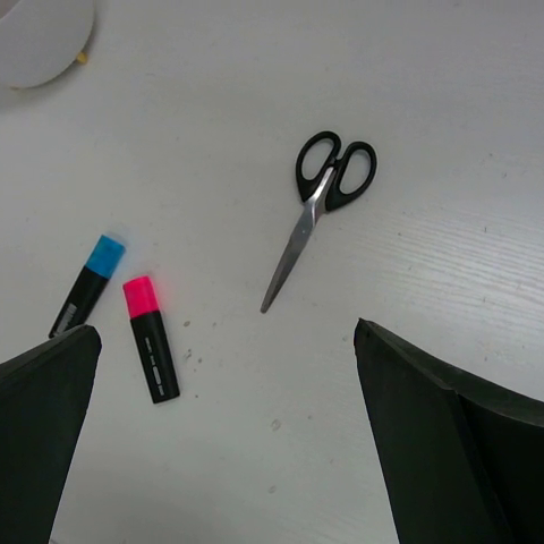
Along whichever side is longest, how long is the pink-capped black highlighter at (146,323), in cm?
=> 10.3 centimeters
For a 1 centimeter opening, is the pink-capped black highlighter at (146,323) narrow enough? Yes or no?
=> No
How far off is the pink-capped black highlighter at (146,323) from whoever took this picture, in cm?
=> 36.9 centimeters
